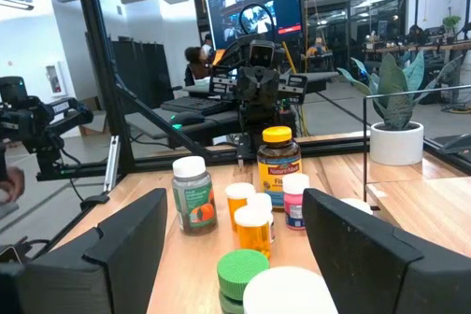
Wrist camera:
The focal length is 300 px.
(1) If the end effector travels 6.2 centimeters straight along where it's pointed, does it stop short of the green cap at <242, 263>?
Options: No | Yes
Solution: Yes
(2) If the end effector travels 20 centimeters straight along where it's pointed, does it stop short of the pink-labelled bottle at <296, 181>?
Options: Yes | No
Solution: Yes
(3) wrist camera: gripper needs up or down to point at the green cap at <242, 263>?
Options: up | down
Solution: down
(4) Determine the left-right offset of the pink-labelled bottle at <296, 181> from the fingertips.
Options: 11.2 centimeters to the left | 11.2 centimeters to the right
Solution: 11.2 centimeters to the right
